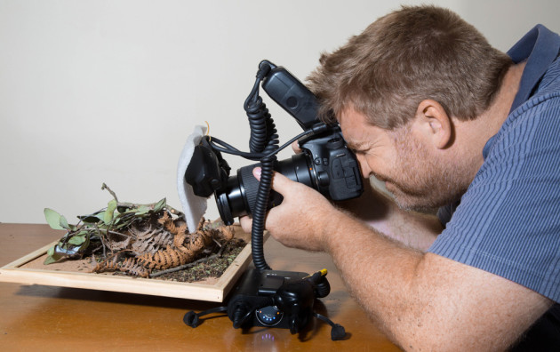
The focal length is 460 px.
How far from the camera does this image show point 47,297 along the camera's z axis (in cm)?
87

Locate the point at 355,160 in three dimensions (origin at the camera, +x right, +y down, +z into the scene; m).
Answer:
(0.14, -0.03, 0.87)

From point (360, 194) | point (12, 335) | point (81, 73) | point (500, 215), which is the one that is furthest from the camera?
point (81, 73)

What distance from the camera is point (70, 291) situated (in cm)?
89

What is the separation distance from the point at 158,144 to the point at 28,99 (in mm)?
590

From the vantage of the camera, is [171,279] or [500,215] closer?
[500,215]

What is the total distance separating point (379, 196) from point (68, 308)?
2.40 feet

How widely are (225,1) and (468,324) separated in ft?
5.29

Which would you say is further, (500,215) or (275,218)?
(275,218)

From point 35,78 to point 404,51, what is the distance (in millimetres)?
1725

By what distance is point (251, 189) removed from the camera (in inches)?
35.6

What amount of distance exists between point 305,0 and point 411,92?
3.88ft

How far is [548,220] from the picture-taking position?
0.58m

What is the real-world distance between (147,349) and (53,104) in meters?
1.60

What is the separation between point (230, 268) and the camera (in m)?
0.87

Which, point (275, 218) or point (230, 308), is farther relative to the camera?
point (275, 218)

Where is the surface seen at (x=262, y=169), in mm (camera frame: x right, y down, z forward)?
(-34, -13, 880)

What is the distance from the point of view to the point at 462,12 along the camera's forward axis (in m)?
1.79

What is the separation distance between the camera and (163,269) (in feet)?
2.85

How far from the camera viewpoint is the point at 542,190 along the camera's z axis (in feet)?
1.89

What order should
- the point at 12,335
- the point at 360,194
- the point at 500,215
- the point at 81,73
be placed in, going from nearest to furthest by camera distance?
the point at 500,215
the point at 12,335
the point at 360,194
the point at 81,73

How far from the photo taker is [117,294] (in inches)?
34.4

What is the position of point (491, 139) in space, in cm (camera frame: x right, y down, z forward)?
(33, -6, 72)
